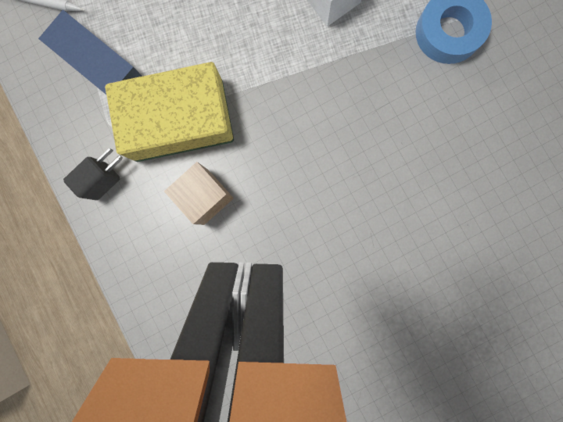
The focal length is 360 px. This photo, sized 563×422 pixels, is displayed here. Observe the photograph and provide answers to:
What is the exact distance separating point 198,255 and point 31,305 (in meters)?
1.255

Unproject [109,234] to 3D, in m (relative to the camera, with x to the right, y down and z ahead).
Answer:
(-0.178, 0.025, 0.369)

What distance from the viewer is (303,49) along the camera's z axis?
1.220 feet

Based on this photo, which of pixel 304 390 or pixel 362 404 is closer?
pixel 304 390

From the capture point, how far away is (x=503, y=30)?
1.199 feet

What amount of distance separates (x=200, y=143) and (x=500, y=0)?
0.340m

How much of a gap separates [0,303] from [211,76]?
141.6 cm

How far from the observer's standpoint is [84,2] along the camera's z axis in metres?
0.384

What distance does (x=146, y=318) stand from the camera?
1.190 feet

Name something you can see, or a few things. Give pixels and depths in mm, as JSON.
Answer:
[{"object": "block", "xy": [199, 194], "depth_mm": 326}, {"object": "sponge", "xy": [169, 112], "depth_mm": 332}, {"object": "charger", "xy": [93, 177], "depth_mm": 336}]

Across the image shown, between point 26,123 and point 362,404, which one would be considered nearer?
point 362,404

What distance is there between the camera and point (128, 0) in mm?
382

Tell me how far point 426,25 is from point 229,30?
0.199m

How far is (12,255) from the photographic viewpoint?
4.233 feet

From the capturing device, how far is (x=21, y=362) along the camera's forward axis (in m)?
1.267

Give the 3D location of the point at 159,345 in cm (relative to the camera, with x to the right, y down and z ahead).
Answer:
(-12.4, 13.6, 36.1)

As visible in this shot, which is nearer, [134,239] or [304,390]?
[304,390]

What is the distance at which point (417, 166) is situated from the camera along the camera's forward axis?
36.1cm
